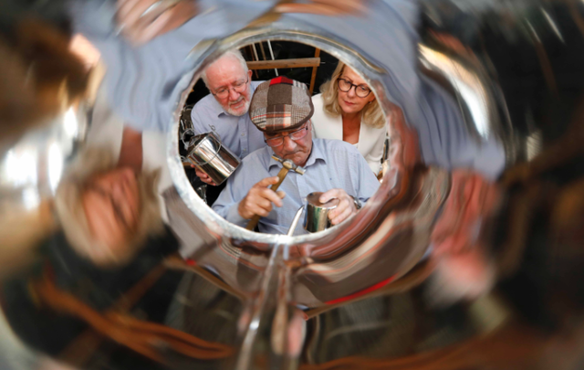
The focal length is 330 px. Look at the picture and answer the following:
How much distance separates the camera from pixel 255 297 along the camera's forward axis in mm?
425

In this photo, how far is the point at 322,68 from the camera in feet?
4.38

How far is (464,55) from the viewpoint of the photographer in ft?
1.29

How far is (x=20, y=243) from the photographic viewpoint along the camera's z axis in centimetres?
34

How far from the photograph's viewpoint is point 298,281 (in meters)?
0.48

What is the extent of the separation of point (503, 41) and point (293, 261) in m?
0.42

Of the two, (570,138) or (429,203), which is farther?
(429,203)

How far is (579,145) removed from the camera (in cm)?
32

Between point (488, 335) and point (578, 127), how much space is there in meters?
0.22

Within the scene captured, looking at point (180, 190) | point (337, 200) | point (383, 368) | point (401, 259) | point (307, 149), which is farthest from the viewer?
point (307, 149)

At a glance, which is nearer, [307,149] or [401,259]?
[401,259]

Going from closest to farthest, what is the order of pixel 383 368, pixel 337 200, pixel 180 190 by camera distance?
1. pixel 383 368
2. pixel 180 190
3. pixel 337 200

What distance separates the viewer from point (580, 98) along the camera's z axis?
0.32 meters

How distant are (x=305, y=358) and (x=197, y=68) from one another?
0.46 metres

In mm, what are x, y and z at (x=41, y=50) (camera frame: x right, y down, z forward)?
(-275, -147, 363)

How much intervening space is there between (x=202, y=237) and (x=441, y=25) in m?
0.47

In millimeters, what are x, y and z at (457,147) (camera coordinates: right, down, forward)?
(223, -50, 446)

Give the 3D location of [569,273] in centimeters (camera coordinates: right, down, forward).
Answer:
(24, 8, 29)

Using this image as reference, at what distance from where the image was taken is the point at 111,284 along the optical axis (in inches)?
15.0

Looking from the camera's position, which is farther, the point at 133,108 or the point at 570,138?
the point at 133,108

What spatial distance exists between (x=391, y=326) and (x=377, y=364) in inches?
2.3

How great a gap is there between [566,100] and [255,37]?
443mm

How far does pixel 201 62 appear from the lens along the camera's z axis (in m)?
0.54
